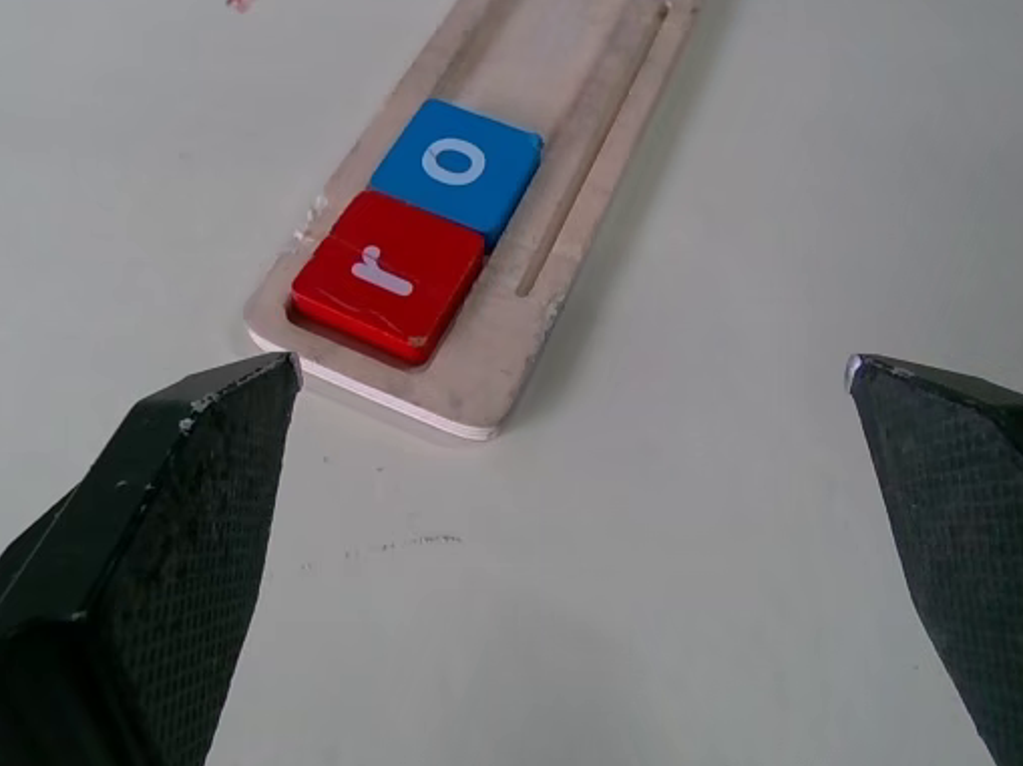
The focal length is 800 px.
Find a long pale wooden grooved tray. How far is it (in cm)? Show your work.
Position in the image: (561, 43)
Endpoints: (388, 100), (606, 209)
Size in the image = √((606 - 388)² + (209 - 100)²) = 244 px
True size ≈ 5.8 cm
Distance = focal length · true size / size in the image = 800 · 5.8 / 244 = 19.0 cm
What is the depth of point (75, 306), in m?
0.16
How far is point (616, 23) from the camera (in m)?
0.21
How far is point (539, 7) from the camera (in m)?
0.21
